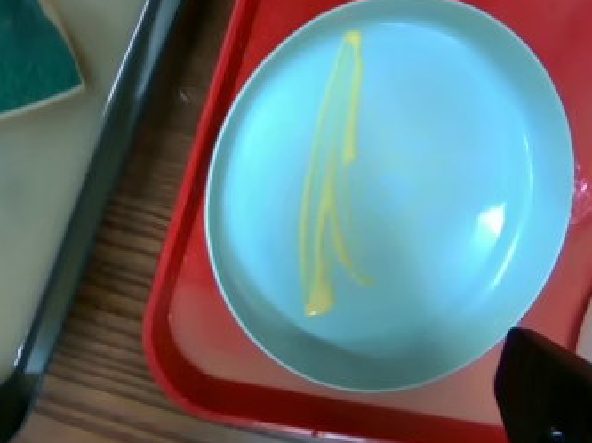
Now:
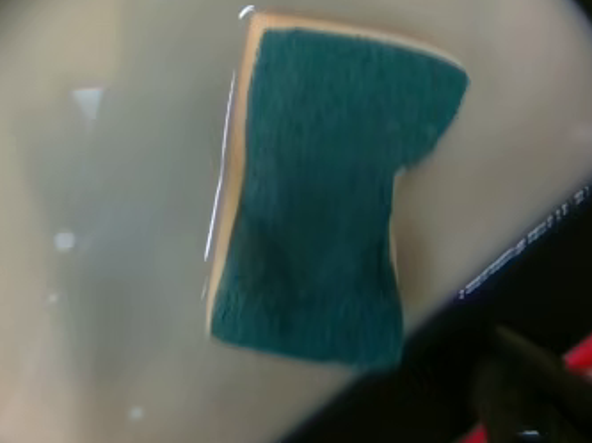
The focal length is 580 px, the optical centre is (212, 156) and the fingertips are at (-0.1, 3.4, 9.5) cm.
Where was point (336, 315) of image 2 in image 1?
[12, 62]
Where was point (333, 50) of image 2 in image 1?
out of view
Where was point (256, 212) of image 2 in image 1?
out of view
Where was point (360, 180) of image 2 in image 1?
out of view
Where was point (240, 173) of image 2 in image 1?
out of view
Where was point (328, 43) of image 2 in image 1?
out of view
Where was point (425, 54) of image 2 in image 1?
out of view
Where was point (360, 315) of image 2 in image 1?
[29, 54]
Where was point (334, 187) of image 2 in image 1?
out of view
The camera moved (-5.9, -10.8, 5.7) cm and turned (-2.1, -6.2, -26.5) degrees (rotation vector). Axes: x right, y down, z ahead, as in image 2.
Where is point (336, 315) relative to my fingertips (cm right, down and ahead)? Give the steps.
Match in image 1: (12, 62)
Lens distortion: small
Corrected for the turn = (12, 62) rotated by (2.1, 6.2, 26.5) degrees = (142, -21)
Disparity in y = -21 - 315 = -336 px
Pixels from centre = -21 - 156 = -177 px
Depth = (focal length * move down - pixels from centre * move ahead) / disparity = (580 * (-10.8) - (-177) * 5.7) / (-336) = (-6264 - (-1008.9)) / (-336) = -5255.1 / (-336) = 15.6 cm
Right of the camera = (x - centre x) * depth / focal length = (336 - 212) * 15.6 / 580 = 3.3 cm
Down from the camera = (y - centre y) * depth / focal length = (315 - 156) * 15.6 / 580 = 4.3 cm
From the fingertips = (right, down, depth) - fingertips = (3.3, 4.3, 15.6) - (-0.1, 3.4, 9.5) = (3.4, 0.9, 6.1) cm
Between the fingers? no
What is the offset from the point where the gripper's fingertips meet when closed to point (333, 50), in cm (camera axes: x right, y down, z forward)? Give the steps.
Match in image 1: out of view, so can't triangulate
Estimated depth ~ 14.2 cm
Right of the camera = (x - centre x) * depth / focal length = (333 - 212) * 14.2 / 580 = 3.0 cm
Down from the camera = (y - centre y) * depth / focal length = (50 - 156) * 14.2 / 580 = -2.6 cm
From the fingertips = (right, down, depth) - fingertips = (3.0, -2.6, 14.2) - (-0.1, 3.4, 9.5) = (3.1, -6.0, 4.7) cm
Between the fingers? no
